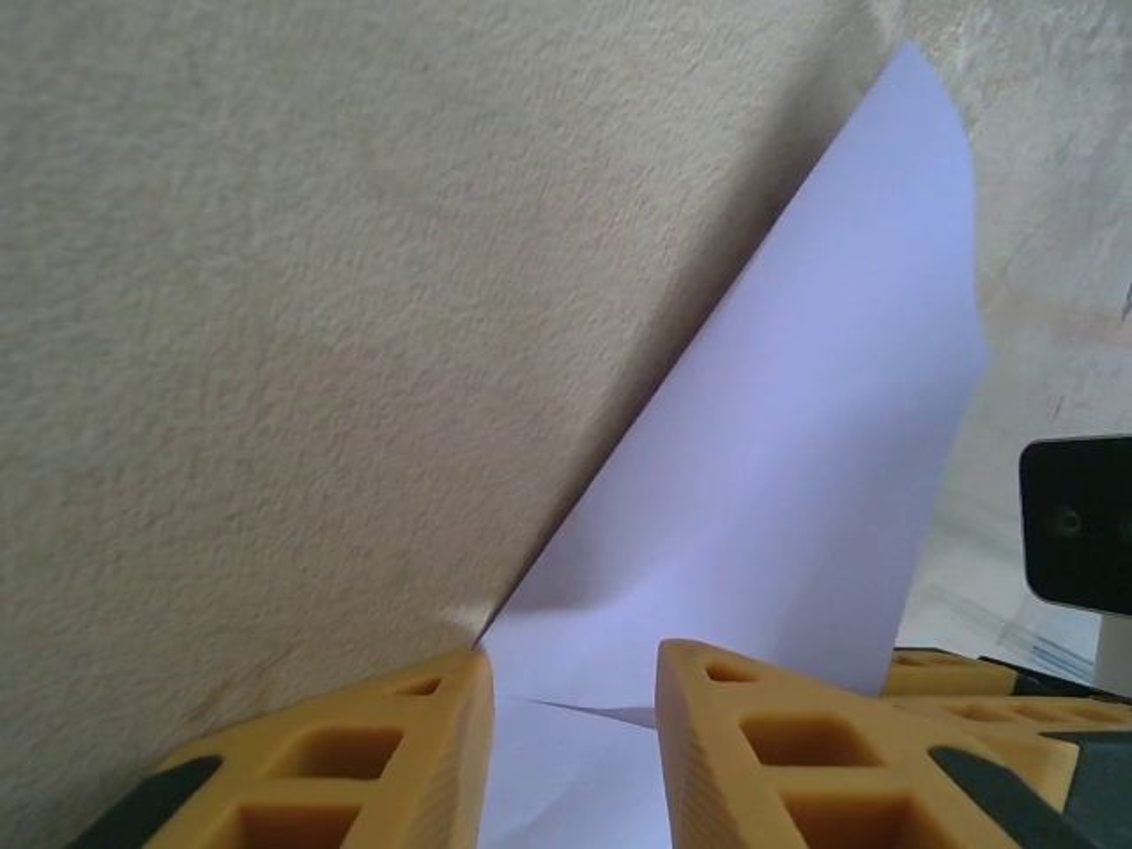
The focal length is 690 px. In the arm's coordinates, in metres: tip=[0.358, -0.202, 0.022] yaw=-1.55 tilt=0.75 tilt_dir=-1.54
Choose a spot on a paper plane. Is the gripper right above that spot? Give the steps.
Paper plane: at (796, 443)
Spot straight below the gripper: (538, 650)
Offset right in the image ≈ 0.059 m
Offset up in the image ≈ 0.014 m
Image right, in the arm's axes = (cos(yaw), sin(yaw)) = (cos(-1.55), sin(-1.55)) = (0.021, -1.000)
Image up, in the arm's axes = (-sin(yaw), cos(yaw)) = (1.000, 0.021)
Move = offset right × image right + offset up × image up = 0.059 × (0.021, -1.000) + 0.014 × (1.000, 0.021) = (0.015, -0.059) m
New position = tip + move = (0.358, -0.202) + (0.015, -0.059) = (0.373, -0.261) m
Length of the move = √(0.015² + (-0.059)²) = 0.061 m
Lined up (within 0.02 m)? 0.061 ≥ 0.02, so no
